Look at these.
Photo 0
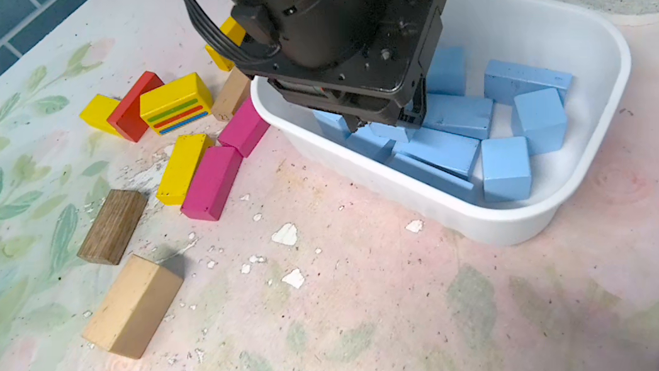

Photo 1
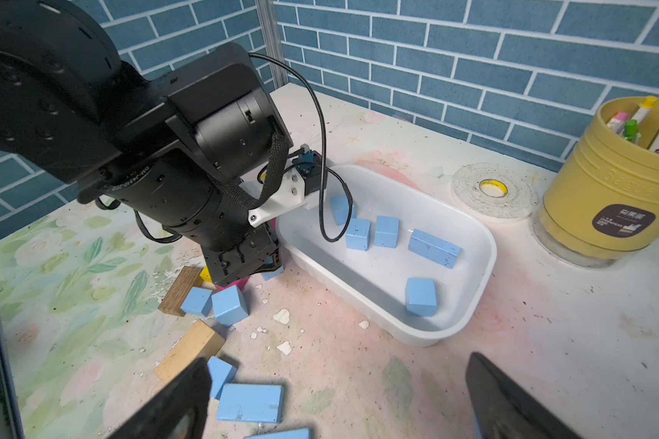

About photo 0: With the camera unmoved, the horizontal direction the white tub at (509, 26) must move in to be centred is left.
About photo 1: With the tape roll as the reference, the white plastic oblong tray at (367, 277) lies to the left in the picture.
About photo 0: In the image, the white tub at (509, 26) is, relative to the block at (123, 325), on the right.
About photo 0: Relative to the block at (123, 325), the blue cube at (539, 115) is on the right in the image.
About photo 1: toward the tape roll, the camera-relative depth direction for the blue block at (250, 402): farther
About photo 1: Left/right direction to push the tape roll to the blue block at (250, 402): left.
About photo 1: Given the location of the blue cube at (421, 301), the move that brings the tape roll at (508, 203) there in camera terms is 174 mm to the left, 109 mm down and 114 mm back.
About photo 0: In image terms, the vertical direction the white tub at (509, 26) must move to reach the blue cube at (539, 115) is down.
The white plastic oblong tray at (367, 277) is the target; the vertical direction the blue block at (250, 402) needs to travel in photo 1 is up.
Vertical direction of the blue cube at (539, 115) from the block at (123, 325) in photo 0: up
